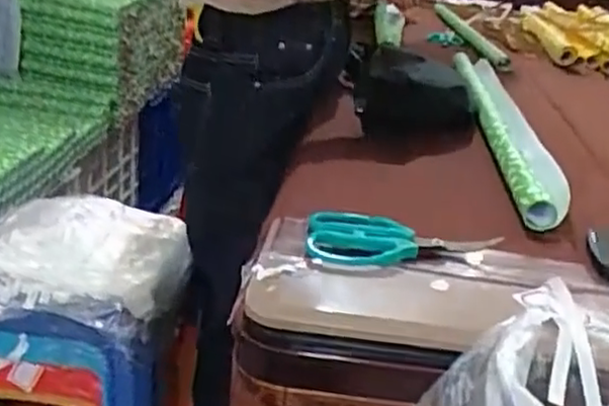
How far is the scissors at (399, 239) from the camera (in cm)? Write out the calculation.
Edge pixels: (307, 218), (502, 240)
True size parallel to the image plane ≈ 15.6 cm
Size in pixels = sqrt((502 - 307)^2 + (240 - 218)^2) = 196 px
Focal length ≈ 710 px
Depth = focal length * true size / size in pixels = 710 * 15.6 / 196 = 56.5 cm
